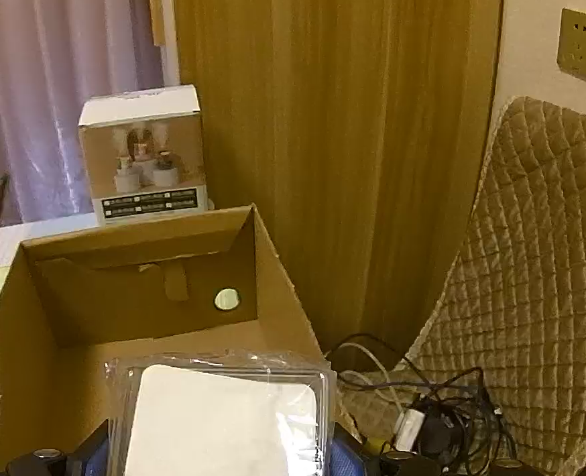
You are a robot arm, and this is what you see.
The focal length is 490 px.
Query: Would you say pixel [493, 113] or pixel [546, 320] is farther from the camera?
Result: Pixel [493, 113]
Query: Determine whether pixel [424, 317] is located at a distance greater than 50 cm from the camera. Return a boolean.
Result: True
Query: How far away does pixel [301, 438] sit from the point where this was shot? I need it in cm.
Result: 12.4 cm
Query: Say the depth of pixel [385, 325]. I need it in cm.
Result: 97.5 cm
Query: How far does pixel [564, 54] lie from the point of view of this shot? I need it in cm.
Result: 59.6 cm
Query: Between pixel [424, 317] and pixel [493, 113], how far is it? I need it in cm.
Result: 42.7 cm
